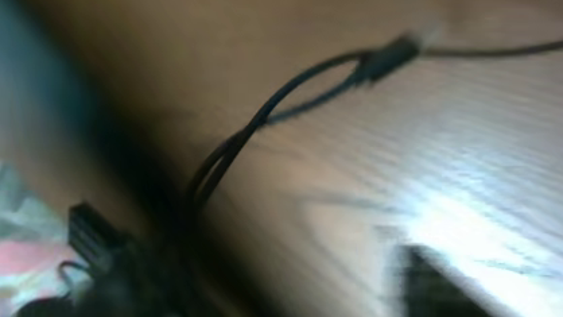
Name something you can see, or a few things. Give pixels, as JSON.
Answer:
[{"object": "twisted black cable", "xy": [283, 103]}]

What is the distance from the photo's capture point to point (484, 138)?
0.26m

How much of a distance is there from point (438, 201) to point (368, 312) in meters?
0.10

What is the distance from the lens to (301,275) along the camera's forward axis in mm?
368

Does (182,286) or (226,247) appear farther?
(182,286)

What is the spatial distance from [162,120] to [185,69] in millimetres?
67

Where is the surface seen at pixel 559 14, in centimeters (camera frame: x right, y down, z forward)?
(14.2, -7.4, 22.2)

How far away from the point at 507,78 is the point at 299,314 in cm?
24.6

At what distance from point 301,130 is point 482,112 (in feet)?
0.43

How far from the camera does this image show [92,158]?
1.854ft

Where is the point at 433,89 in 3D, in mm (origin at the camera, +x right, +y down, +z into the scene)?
(93, -43, 269)

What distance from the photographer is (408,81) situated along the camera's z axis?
0.913 ft

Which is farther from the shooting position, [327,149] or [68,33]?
[68,33]

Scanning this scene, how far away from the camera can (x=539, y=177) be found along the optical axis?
24.3cm

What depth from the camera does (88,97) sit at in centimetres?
54.6

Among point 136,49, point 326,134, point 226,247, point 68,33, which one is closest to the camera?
point 326,134

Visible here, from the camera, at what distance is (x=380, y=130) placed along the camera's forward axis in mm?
297

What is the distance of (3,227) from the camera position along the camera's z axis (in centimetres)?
90.9
